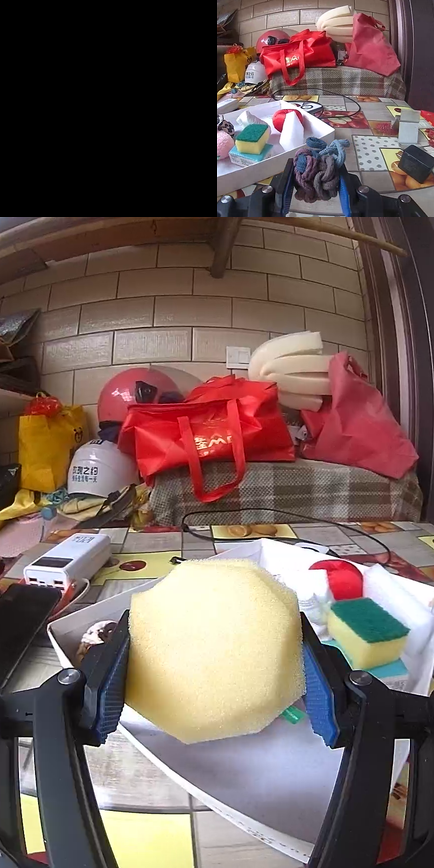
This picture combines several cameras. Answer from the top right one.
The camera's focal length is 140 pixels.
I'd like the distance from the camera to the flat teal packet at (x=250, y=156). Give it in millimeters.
190

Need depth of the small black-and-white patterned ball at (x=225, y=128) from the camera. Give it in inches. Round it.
10

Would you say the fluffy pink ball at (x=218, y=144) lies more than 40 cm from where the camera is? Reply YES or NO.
NO

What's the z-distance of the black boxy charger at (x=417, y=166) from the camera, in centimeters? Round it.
19

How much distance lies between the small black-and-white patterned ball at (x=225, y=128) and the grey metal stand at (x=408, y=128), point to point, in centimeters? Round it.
42

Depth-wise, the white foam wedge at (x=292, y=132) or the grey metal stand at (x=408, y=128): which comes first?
white foam wedge

